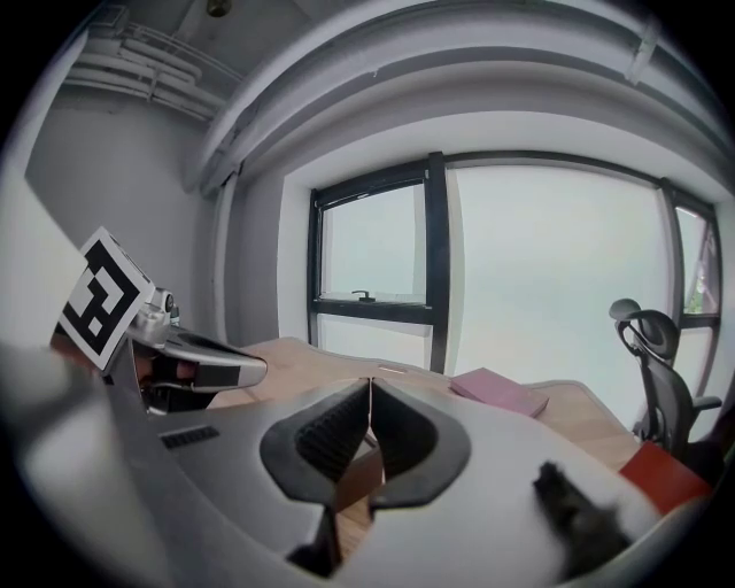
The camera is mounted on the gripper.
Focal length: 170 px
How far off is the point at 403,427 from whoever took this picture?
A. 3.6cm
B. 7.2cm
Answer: B
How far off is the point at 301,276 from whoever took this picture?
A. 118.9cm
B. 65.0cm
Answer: A
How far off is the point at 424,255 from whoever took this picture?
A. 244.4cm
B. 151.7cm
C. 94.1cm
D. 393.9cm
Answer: C
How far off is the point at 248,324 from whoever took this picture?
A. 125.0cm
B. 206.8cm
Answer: A
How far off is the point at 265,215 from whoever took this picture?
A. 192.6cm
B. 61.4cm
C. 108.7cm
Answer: C
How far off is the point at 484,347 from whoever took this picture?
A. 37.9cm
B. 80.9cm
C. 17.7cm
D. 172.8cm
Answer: B
